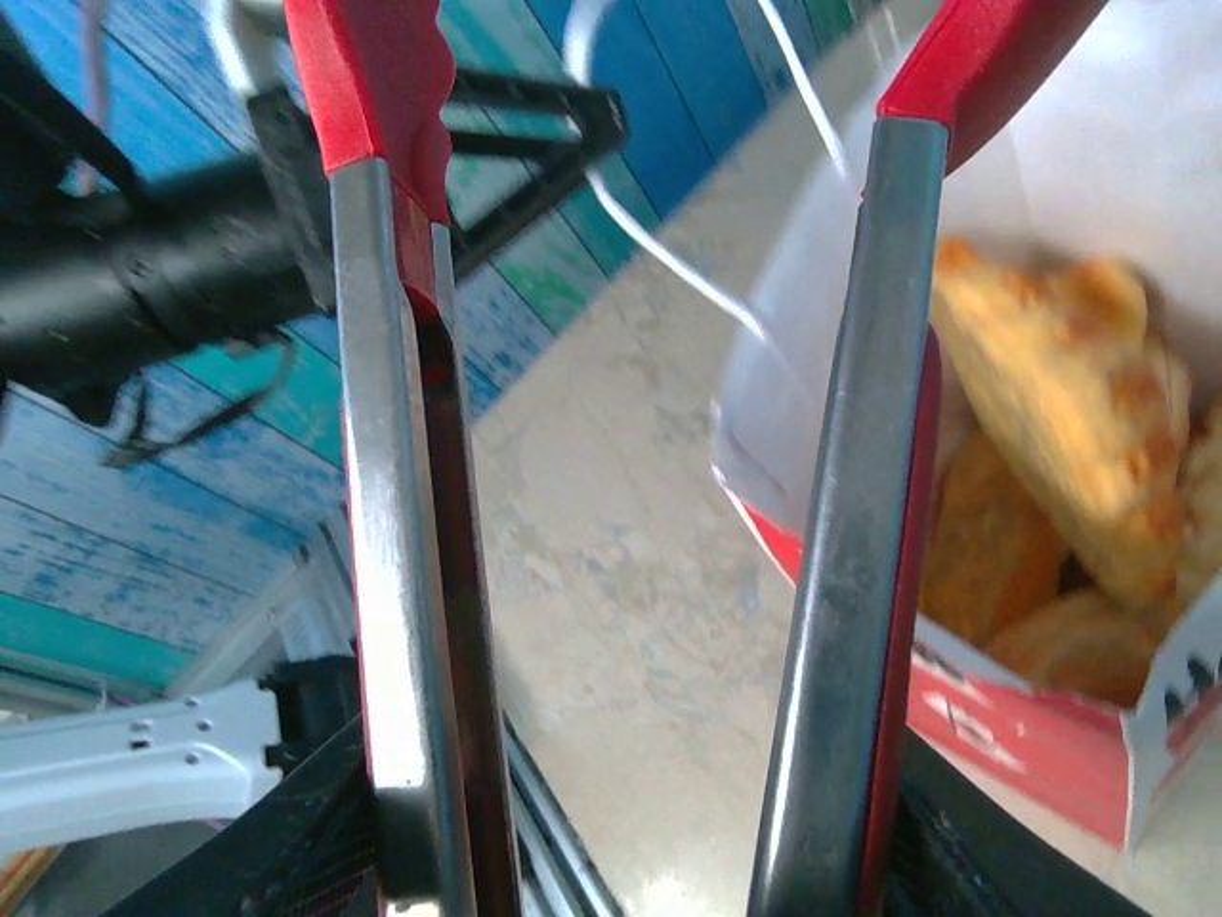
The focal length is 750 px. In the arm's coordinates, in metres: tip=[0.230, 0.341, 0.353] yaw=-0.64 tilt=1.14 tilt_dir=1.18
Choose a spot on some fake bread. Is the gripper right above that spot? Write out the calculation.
Fake bread: pixel (1075, 392)
Where the gripper would land: (622, 709)
Error right in the picture: about 0.086 m
Error up in the picture: about 0.129 m
Picture right, in the arm's axes = (cos(yaw), sin(yaw)) = (cos(-0.64), sin(-0.64)) = (0.802, -0.597)
Picture up, in the arm's axes = (-sin(yaw), cos(yaw)) = (0.597, 0.802)
Move = error right * picture right + error up * picture up = 0.086 * (0.802, -0.597) + 0.129 * (0.597, 0.802) = (0.146, 0.052) m
New position = tip + move = (0.230, 0.341) + (0.146, 0.052) = (0.376, 0.393) m
Length of the move = sqrt(0.146^2 + 0.052^2) = 0.155 m
Lined up (within 0.02 m)? 0.155 >= 0.02, so no
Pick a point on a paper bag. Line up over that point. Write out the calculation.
Paper bag: pixel (1104, 167)
Where the gripper would land: (622, 709)
Error right in the picture: about 0.123 m
Error up in the picture: about 0.216 m
Picture right, in the arm's axes = (cos(yaw), sin(yaw)) = (cos(-0.64), sin(-0.64)) = (0.802, -0.597)
Picture up, in the arm's axes = (-sin(yaw), cos(yaw)) = (0.597, 0.802)
Move = error right * picture right + error up * picture up = 0.123 * (0.802, -0.597) + 0.216 * (0.597, 0.802) = (0.228, 0.100) m
New position = tip + move = (0.230, 0.341) + (0.228, 0.100) = (0.458, 0.441) m
Length of the move = sqrt(0.228^2 + 0.100^2) = 0.249 m
Lined up before the move (within 0.02 m)? 0.249 >= 0.02, so no
